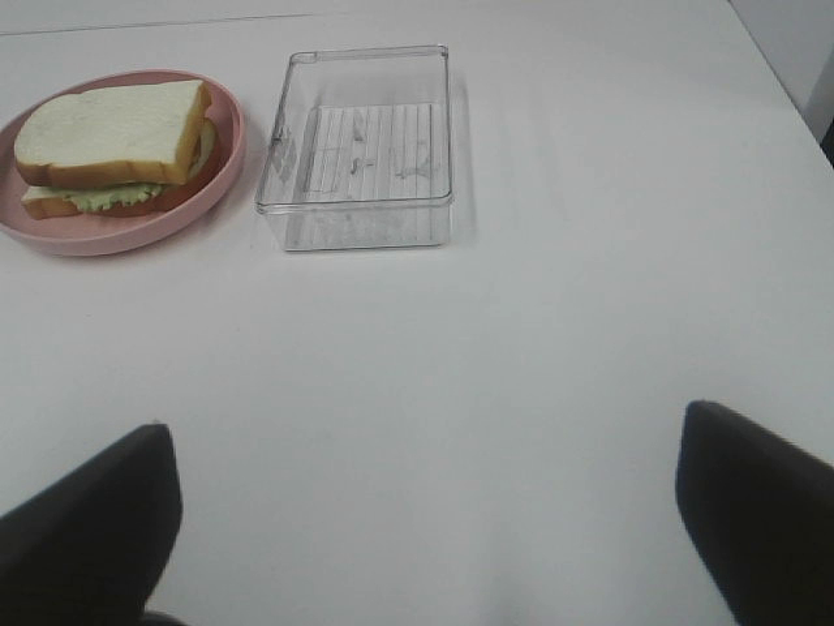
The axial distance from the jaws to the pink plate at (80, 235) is 0.362 m.
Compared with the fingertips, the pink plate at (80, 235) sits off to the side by 0.236 m to the left.
